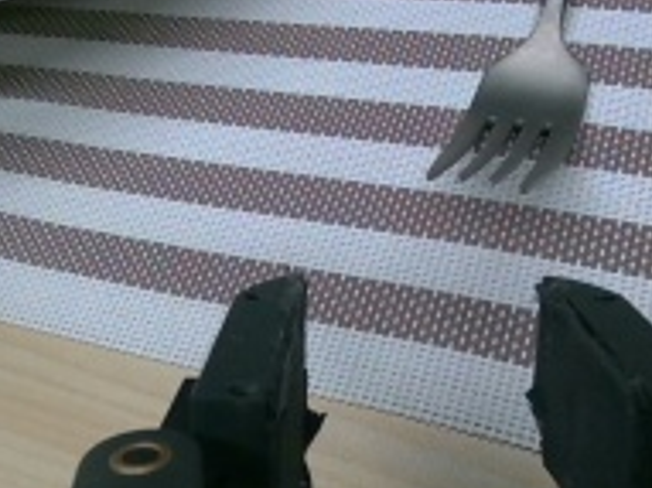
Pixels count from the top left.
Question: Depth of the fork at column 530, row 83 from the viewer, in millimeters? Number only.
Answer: 161

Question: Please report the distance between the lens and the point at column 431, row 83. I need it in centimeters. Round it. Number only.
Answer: 17

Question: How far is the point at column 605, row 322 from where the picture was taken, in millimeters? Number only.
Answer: 81

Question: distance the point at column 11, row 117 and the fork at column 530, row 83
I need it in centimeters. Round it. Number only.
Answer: 13

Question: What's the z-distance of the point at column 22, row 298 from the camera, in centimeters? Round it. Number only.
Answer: 17

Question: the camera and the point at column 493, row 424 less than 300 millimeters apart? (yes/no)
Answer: Yes

